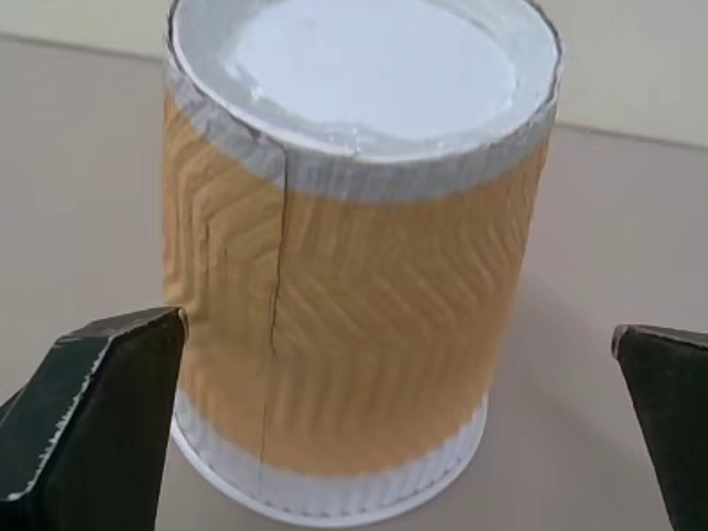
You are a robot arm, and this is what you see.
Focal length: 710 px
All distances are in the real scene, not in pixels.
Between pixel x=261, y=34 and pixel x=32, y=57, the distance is 14cm.
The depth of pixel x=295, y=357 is 11cm.
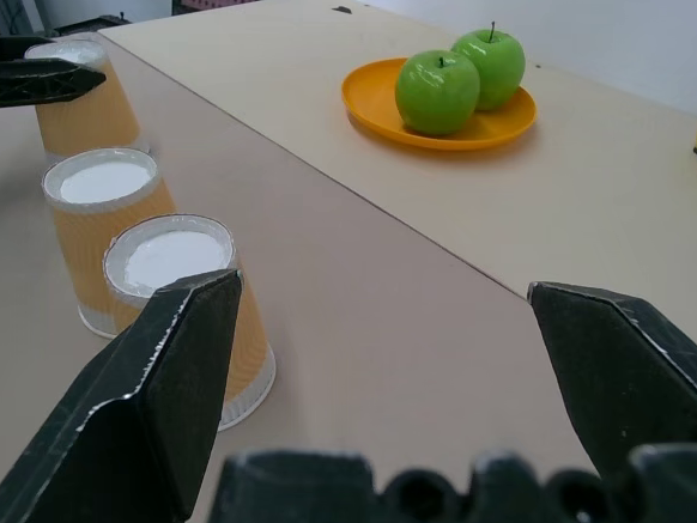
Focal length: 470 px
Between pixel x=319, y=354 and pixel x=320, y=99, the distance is 34cm.
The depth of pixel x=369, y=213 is 36cm.
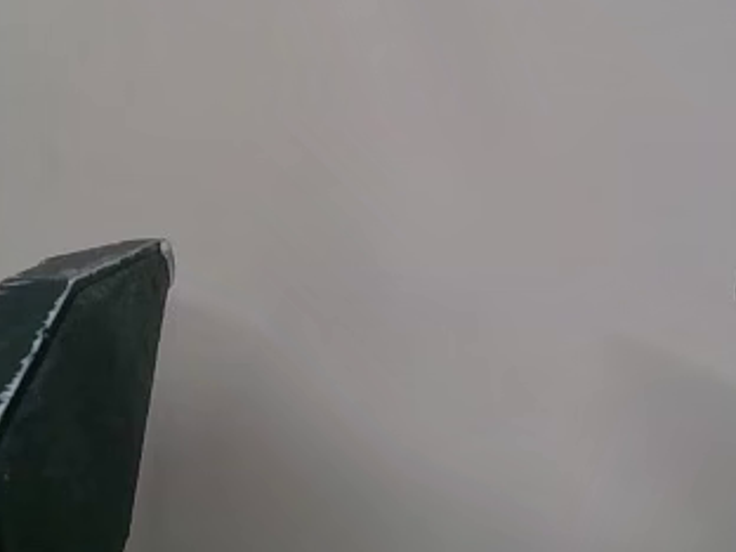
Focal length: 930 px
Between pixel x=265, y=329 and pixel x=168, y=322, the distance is 1cm.
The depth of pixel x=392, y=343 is 12cm.
